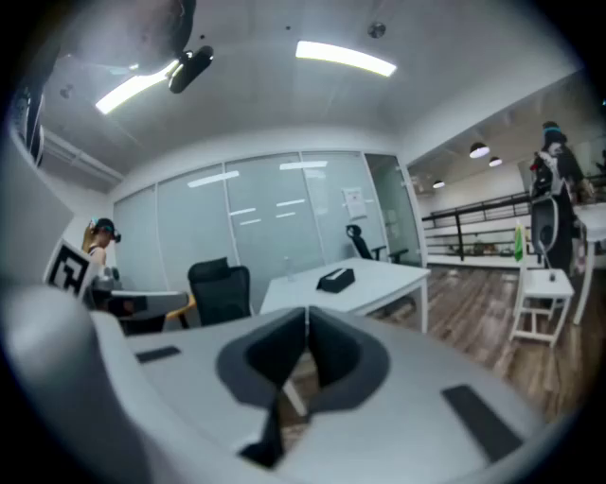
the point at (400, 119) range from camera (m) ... 2.0
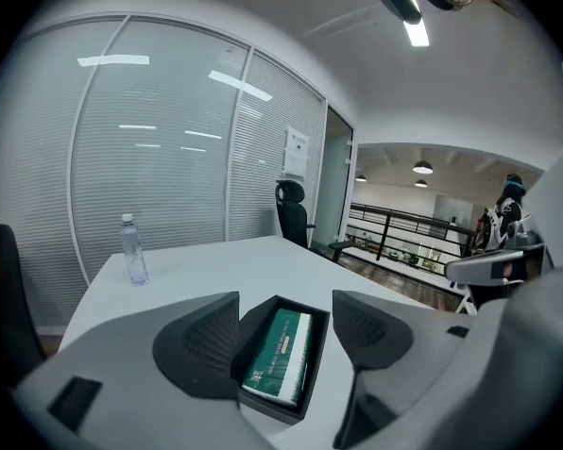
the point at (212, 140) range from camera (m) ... 0.8
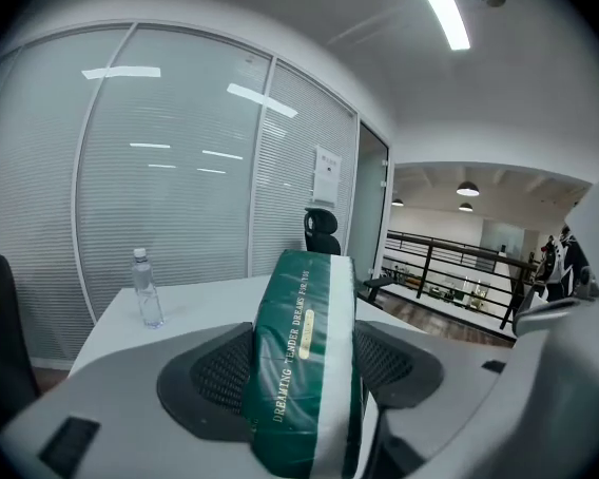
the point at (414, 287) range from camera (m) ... 2.3
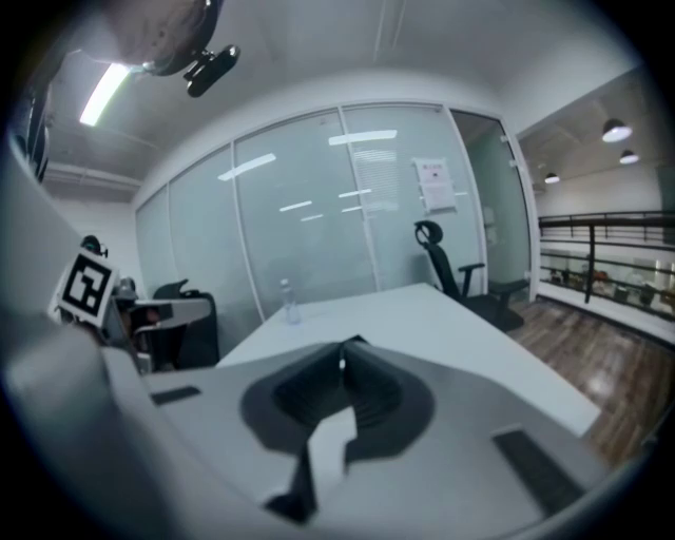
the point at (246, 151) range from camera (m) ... 1.2
